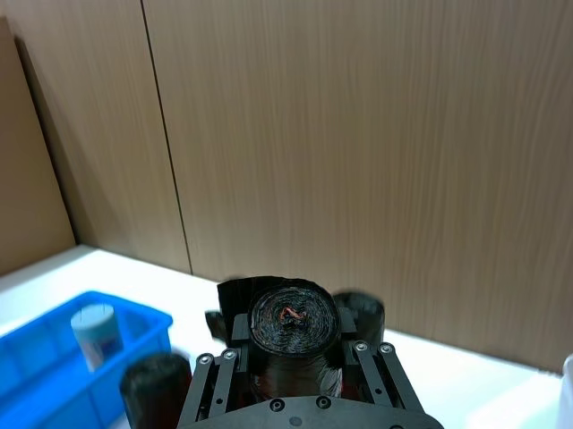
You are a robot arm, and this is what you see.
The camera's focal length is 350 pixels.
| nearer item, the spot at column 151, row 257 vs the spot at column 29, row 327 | the spot at column 29, row 327 |
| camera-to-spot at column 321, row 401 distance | 0.109 m |
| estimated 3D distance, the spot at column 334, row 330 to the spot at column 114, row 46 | 0.645 m |
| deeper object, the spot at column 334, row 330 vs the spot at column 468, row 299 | the spot at column 468, row 299 |
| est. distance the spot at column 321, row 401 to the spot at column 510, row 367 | 0.431 m |
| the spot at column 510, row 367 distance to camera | 0.425 m |
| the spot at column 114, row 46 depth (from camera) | 0.596 m |
